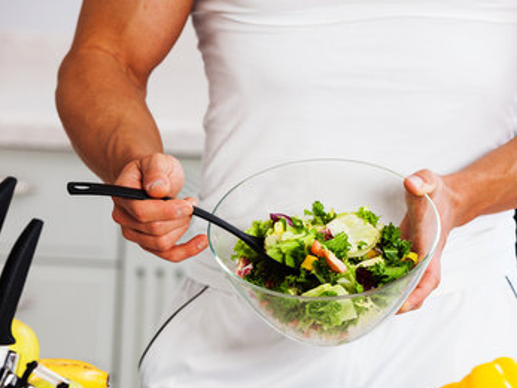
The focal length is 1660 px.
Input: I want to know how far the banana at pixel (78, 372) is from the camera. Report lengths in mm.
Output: About 1635 millimetres from the camera.
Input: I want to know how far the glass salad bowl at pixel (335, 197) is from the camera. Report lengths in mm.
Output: About 1755 millimetres from the camera.
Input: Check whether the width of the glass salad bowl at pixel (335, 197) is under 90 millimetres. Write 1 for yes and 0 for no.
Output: 0
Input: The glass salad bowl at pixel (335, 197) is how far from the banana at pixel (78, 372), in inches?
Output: About 13.0 inches, straight-line.
